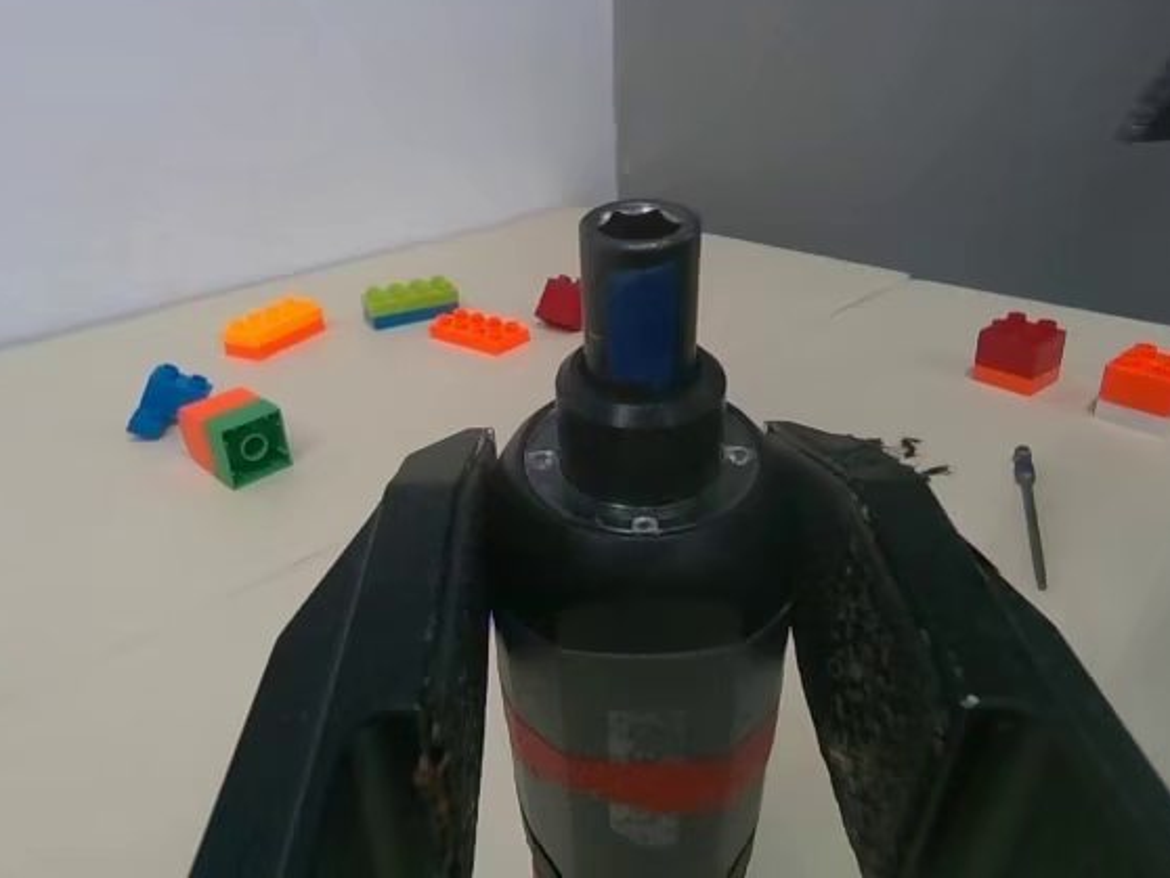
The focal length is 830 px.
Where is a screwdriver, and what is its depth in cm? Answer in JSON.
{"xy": [642, 501], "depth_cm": 8.0}
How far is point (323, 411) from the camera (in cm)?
43.7
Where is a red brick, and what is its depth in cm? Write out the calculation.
Position in the image: (1020, 348)
Edges: (981, 337), (1062, 355)
Size in the image = sqrt((1062 - 981)^2 + (355 - 337)^2) = 83 px
Real size ≈ 4.1 cm
Distance = focal length * real size / size in the image = 830 * 4.1 / 83 = 41.0 cm
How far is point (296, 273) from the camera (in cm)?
68.0
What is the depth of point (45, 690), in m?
0.263
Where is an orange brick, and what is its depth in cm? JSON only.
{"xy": [1150, 380], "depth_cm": 37.4}
